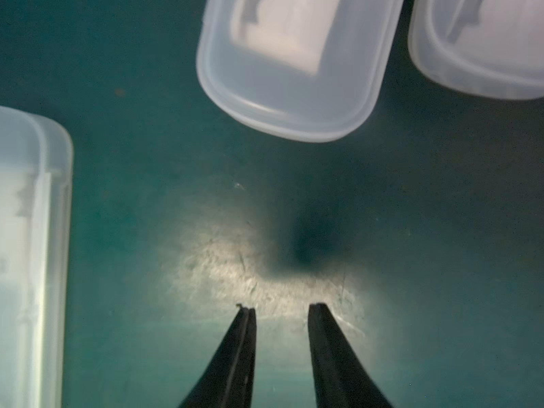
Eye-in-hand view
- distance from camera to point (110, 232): 141 mm
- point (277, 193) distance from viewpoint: 131 mm
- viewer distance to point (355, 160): 127 mm
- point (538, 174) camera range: 122 mm
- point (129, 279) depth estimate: 143 mm
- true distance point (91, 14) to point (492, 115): 233 mm
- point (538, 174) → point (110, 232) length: 247 mm
